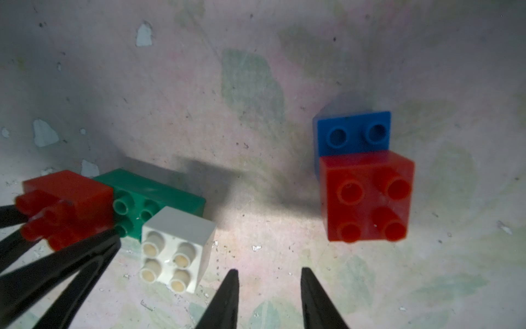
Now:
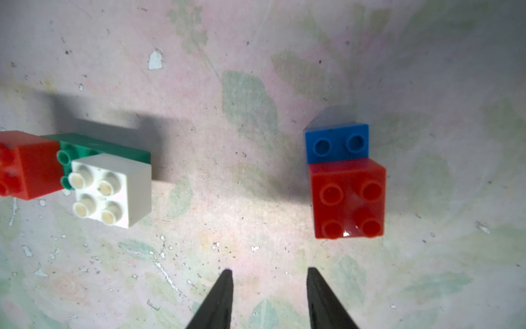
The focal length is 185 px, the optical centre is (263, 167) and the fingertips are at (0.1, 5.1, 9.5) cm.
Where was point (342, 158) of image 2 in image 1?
[360, 150]
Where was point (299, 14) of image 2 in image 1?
out of view
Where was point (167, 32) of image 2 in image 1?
[158, 2]
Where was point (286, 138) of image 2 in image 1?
[294, 127]
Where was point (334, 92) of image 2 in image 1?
[350, 75]
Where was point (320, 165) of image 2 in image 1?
[335, 158]
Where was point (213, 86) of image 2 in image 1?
[211, 67]
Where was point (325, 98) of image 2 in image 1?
[339, 82]
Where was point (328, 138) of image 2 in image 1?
[345, 127]
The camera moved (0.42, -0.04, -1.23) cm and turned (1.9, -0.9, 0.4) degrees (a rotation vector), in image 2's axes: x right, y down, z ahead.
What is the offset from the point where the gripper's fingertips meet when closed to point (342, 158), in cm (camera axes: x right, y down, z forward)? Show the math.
Match in image 1: (360, 150)
Lens distortion: small
With the camera's turn undone = (360, 150) rotated by (-1.9, 0.9, -0.4) degrees = (363, 155)
Disparity in x = 363 − 342 = 21 px
Pixels from centre = 363 − 263 = 100 px
Depth = (focal length × move right − pixels from centre × move ahead) / disparity = (185 × 0.42 − 100 × (-1.23)) / 21 = (77.7 − (-123)) / 21 = 200.7 / 21 = 9.6 cm
Right of the camera = (x − centre x) × depth / focal length = (342 − 263) × 9.6 / 185 = 4.1 cm
Down from the camera = (y − centre y) × depth / focal length = (158 − 167) × 9.6 / 185 = -0.5 cm
Offset = (right, down, depth) − fingertips = (4.1, -0.5, 9.6) − (0.1, 5.1, 9.5) = (4.0, -5.6, 0.1) cm
If I closed now, would that point be between the fingertips? no
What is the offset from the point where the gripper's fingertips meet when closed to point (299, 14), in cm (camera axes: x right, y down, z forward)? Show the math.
Match in image 1: out of view, so can't triangulate
Estimated depth ≈ 10.1 cm
Right of the camera ≈ 1.9 cm
Down from the camera ≈ -7.9 cm
Offset = (right, down, depth) − fingertips = (1.9, -7.9, 10.1) − (0.1, 5.1, 9.5) = (1.8, -13.0, 0.6) cm
If I closed now, would that point be between the fingertips? no
